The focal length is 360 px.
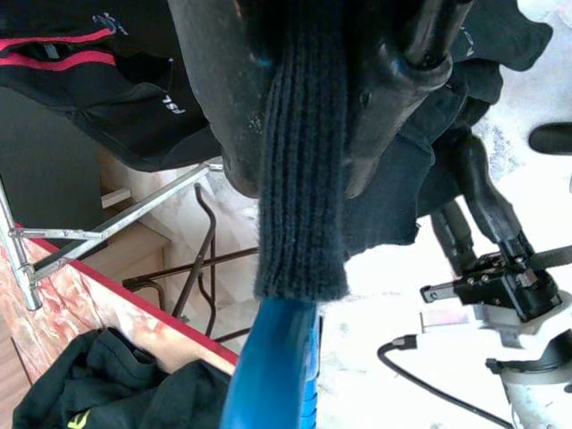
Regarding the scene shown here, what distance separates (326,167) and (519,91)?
86.7 centimetres

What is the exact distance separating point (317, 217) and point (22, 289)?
651 mm

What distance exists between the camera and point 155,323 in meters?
0.559

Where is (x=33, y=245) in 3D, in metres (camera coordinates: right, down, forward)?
(-0.504, 0.051, 0.701)

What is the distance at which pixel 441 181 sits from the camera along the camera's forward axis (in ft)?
0.822

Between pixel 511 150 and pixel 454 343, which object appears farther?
pixel 511 150

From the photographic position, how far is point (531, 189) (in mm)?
795

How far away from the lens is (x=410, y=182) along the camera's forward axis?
0.178 m

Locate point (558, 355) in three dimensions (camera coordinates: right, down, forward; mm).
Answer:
(164, 82, 212)

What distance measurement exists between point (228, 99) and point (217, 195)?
119.0 cm

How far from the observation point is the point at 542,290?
0.215 metres

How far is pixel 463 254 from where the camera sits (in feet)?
0.875

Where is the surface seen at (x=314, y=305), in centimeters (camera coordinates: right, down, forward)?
(0.5, 1.5, 6.1)

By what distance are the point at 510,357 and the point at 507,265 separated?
0.058m

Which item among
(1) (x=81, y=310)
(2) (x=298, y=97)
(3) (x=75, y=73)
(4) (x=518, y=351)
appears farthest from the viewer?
(1) (x=81, y=310)

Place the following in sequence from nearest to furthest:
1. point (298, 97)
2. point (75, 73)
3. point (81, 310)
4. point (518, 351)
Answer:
point (298, 97) → point (518, 351) → point (75, 73) → point (81, 310)

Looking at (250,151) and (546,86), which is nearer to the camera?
(250,151)

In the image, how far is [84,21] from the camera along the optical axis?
1.649 feet

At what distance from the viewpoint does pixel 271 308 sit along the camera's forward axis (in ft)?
0.198

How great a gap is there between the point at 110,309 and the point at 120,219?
16.4cm

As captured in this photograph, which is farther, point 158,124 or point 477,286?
point 158,124

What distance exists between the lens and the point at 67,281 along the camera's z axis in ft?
2.156

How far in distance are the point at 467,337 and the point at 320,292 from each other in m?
0.185
